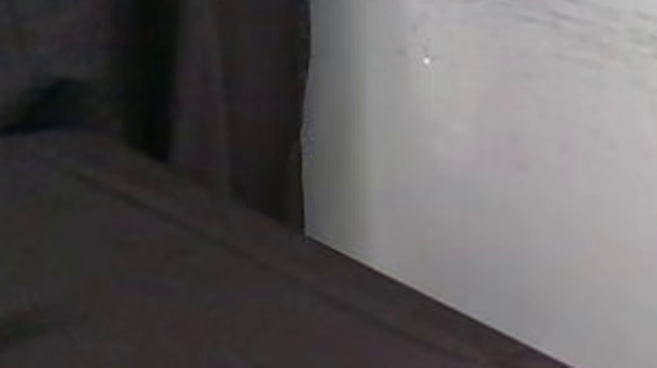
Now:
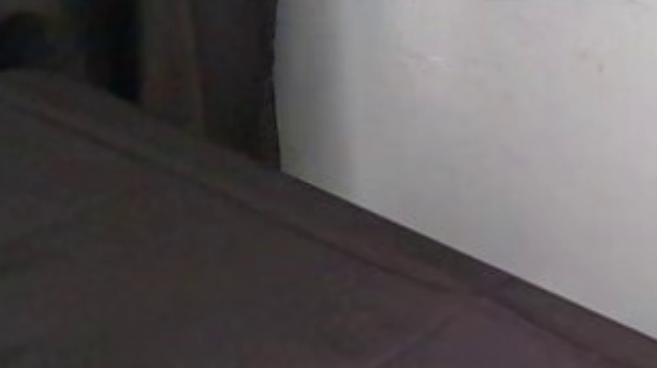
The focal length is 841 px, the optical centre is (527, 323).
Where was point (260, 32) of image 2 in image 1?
[289, 100]
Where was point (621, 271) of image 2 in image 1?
[627, 336]
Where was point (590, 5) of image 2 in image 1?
[603, 87]
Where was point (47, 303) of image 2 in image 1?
[92, 362]
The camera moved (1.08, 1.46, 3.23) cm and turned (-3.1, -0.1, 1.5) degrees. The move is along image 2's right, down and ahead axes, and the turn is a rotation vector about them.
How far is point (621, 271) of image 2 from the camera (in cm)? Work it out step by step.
Same point in image 1: (627, 336)
Lens distortion: small
Without the rotation = (627, 336) rotated by (3.1, 0.1, -1.5) degrees = (628, 288)
Disparity in y = 288 - 271 = 17 px
Pixels from centre = 288 - 323 = -35 px
Depth = (focal length * move down - pixels from centre * move ahead) / disparity = (841 * 1.46 - (-35) * 3.23) / 17 = (1227.86 - (-113.05)) / 17 = 1340.91 / 17 = 78.9 cm
